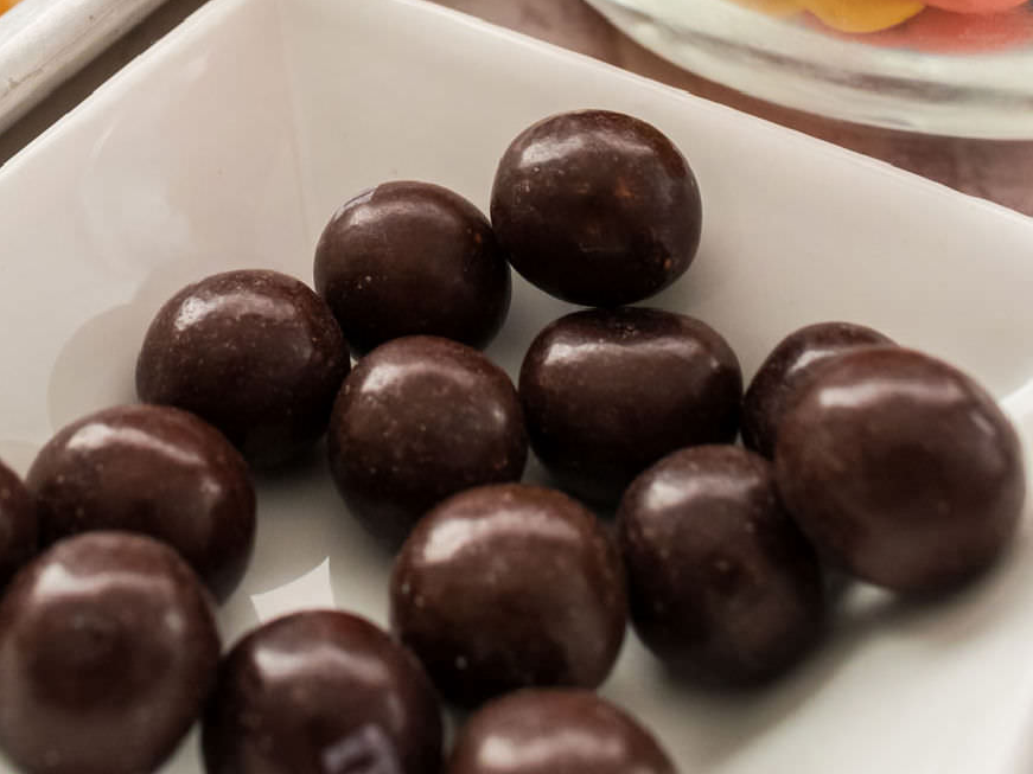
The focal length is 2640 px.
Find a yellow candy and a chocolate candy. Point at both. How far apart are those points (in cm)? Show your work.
Yellow candy: at (859, 2), depth ≈ 22.4 cm
Chocolate candy: at (321, 742), depth ≈ 16.8 cm
Offset across the image ≈ 6.6 cm
Depth offset = 22.4 − 16.8 = 5.6 cm
Straight-line distance = √(offset across the image² + depth offset²) = √(6.6² + 5.6²) = 8.7 cm
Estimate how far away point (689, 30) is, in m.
0.237
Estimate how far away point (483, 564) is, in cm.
17.6
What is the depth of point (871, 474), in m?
0.178
